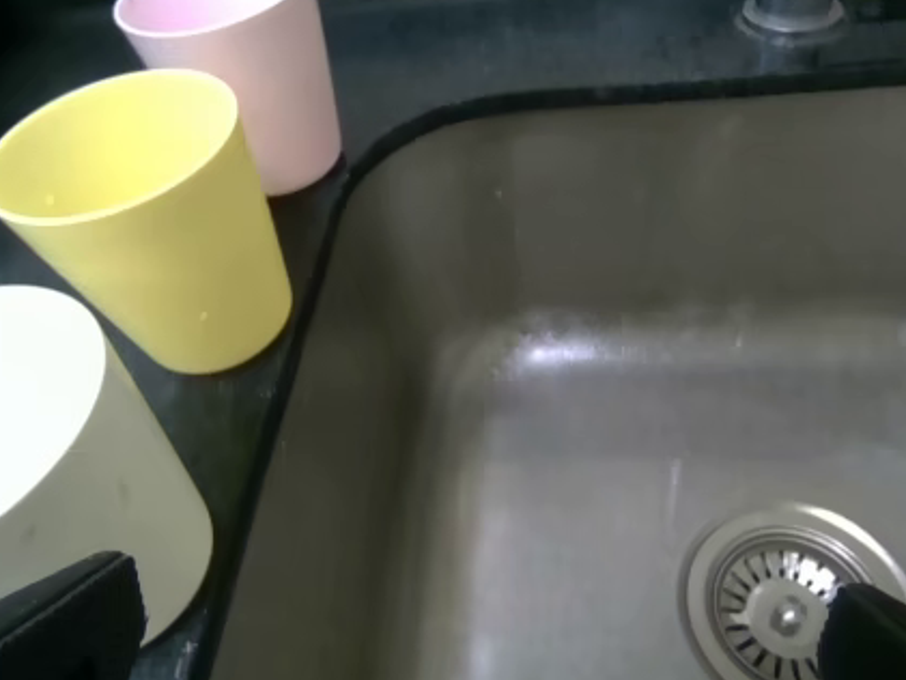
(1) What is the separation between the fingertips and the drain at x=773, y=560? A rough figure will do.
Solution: Right now, the drain at x=773, y=560 is 34 cm from the gripper tips.
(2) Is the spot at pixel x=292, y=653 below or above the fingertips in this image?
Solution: The spot at pixel x=292, y=653 appears below the fingertips in the image.
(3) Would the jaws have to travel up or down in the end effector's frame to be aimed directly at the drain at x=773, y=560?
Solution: For pointing at the drain at x=773, y=560, the required vertical shift in gripper coordinates is down.
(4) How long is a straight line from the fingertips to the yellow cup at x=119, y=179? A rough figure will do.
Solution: Distance from the claw tips to the yellow cup at x=119, y=179 is estimated at 21 cm.
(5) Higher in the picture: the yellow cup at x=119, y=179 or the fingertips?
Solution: In the picture, the yellow cup at x=119, y=179 appears higher than the fingertips.
